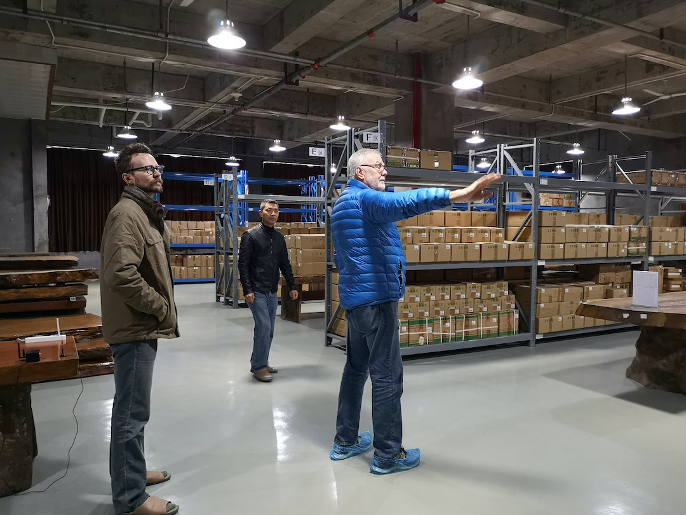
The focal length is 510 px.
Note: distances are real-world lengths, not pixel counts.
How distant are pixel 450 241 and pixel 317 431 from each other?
3.25 metres

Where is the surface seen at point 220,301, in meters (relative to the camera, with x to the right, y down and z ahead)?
(-2.68, 0.95, 11.06)

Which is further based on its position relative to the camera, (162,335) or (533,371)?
(533,371)

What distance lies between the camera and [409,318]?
19.4 ft

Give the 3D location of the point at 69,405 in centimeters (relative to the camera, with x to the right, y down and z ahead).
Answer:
(-237, 129, 438)

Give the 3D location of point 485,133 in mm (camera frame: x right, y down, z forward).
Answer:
(4162, -3625, 14758)

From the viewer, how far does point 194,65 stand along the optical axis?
8.60 metres

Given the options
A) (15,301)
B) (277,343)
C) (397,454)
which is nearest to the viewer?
(397,454)

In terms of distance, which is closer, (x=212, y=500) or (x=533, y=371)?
(x=212, y=500)

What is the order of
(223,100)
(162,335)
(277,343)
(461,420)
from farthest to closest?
(223,100) → (277,343) → (461,420) → (162,335)

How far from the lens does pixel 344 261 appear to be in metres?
3.12

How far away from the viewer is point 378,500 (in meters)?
2.80

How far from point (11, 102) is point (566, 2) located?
8538mm

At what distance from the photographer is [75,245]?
15680 mm

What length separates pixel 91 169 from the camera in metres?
15.7

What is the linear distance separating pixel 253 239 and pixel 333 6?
3625 mm

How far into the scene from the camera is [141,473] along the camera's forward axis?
2615mm

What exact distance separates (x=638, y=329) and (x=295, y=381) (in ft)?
19.3

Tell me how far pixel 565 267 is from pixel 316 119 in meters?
6.96

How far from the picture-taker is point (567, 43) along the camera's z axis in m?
7.55

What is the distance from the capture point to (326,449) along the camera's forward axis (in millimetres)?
3467

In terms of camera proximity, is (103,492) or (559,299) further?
(559,299)

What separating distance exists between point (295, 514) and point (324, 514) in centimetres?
15
